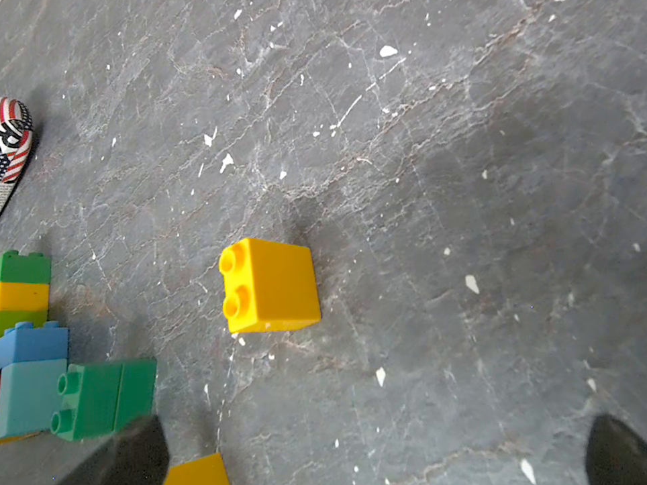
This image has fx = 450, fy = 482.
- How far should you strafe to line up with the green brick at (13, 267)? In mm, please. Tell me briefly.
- For the green brick at (13, 267): 266 millimeters to the left.
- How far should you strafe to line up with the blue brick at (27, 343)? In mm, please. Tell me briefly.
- For the blue brick at (27, 343): 228 millimeters to the left.
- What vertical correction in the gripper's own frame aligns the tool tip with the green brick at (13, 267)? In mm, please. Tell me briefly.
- Move 109 millimeters down.
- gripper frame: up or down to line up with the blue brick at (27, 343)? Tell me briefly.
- It's down in the gripper's frame.
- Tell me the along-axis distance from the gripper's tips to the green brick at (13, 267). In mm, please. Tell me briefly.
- About 198 millimeters.
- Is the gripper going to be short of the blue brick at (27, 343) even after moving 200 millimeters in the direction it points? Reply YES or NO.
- NO.
